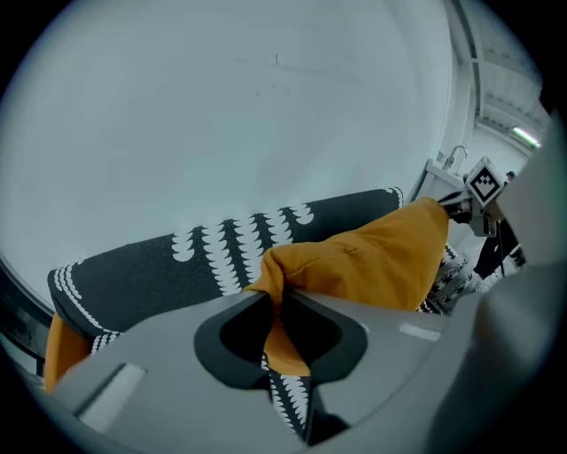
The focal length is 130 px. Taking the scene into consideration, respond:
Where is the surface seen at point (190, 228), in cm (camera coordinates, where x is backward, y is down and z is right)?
(-21.9, 0.4, -17.0)

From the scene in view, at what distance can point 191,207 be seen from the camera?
0.693 ft

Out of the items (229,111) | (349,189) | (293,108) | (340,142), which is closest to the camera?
(229,111)

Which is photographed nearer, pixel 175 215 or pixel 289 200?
pixel 175 215

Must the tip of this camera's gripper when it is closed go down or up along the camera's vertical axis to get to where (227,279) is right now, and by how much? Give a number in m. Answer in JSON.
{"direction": "down", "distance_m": 0.048}

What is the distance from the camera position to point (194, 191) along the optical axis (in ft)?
0.657

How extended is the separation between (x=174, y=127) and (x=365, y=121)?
0.378 meters

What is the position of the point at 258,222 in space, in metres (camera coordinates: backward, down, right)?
(-0.246, -0.007, -0.045)

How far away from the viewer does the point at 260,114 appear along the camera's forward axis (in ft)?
0.562

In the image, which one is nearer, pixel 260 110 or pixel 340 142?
pixel 260 110

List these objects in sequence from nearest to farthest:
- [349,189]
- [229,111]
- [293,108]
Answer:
1. [229,111]
2. [293,108]
3. [349,189]

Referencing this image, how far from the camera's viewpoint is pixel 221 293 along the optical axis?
0.237 meters

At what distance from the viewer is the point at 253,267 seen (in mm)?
246

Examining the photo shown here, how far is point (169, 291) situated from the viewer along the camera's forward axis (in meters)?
0.201

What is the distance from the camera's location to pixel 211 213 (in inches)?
9.17

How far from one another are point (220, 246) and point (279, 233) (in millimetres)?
111

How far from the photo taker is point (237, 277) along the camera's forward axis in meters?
0.238

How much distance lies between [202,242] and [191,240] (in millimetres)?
20

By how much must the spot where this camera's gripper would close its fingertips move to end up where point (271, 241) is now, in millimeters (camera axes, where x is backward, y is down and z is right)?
(-142, -24, -29)

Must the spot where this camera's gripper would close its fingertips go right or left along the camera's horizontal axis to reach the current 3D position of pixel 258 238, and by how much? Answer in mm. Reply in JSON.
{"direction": "left", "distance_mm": 53}

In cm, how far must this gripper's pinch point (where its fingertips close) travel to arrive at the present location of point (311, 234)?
18.0

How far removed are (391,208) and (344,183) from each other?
0.235 metres

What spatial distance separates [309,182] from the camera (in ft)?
0.923

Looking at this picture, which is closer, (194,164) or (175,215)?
(194,164)

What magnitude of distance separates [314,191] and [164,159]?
0.297 meters

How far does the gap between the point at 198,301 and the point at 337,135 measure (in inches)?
17.96

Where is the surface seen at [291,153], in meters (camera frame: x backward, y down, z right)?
(-0.230, -0.134, 0.018)
